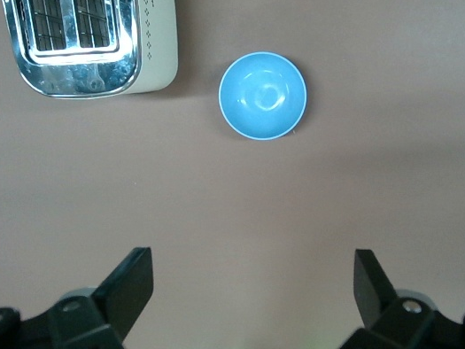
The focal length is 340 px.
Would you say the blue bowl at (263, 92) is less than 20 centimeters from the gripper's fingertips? No
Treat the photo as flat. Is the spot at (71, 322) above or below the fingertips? Below
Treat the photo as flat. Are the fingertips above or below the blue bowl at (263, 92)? Below
